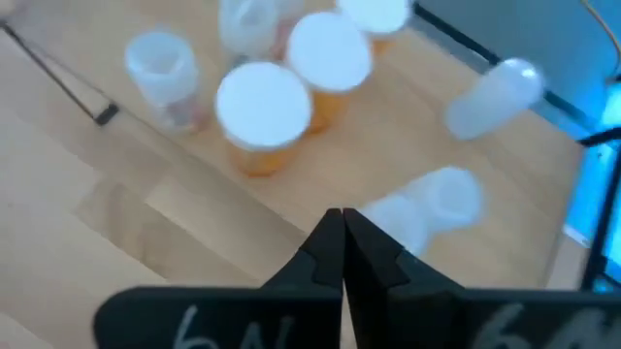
Input: Is the cap located at (264,107)'s pixel column index in the image higher than the white bottle located at (509,87)'s?
Output: No
Input: Is it wrong to say that the white bottle located at (509,87) sits left of the cap located at (264,107) from the camera's point of view?
Output: Yes
